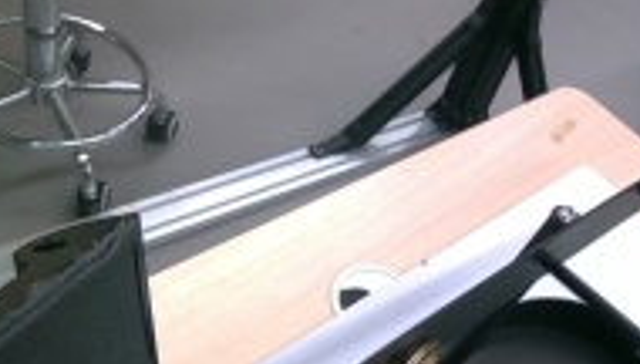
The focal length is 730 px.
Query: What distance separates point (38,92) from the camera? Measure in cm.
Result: 121.9 centimeters.
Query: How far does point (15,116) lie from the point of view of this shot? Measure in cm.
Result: 134.3 centimeters.
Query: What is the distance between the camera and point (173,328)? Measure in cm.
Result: 40.8 centimeters.
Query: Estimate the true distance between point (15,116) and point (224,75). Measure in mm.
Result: 404 millimeters.
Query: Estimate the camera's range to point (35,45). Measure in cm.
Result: 119.6 centimeters.
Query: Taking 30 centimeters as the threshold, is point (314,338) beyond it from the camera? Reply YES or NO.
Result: YES.
